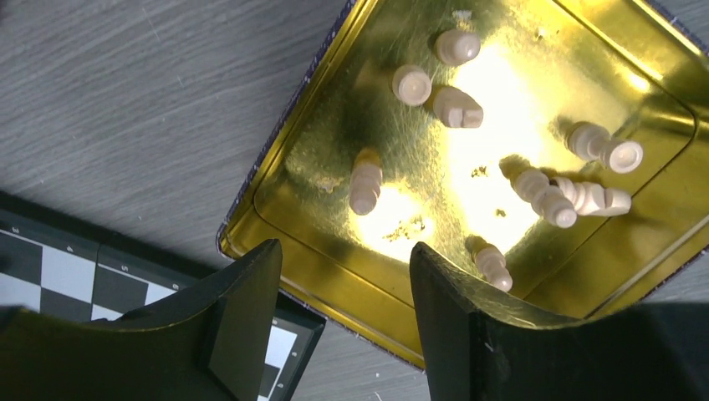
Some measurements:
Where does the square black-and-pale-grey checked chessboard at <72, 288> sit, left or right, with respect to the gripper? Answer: left
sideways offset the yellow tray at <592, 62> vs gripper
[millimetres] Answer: right 115
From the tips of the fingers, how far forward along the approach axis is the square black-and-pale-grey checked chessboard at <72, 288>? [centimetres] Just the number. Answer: 2.2
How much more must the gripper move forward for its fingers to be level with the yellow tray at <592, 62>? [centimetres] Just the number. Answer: 7.4
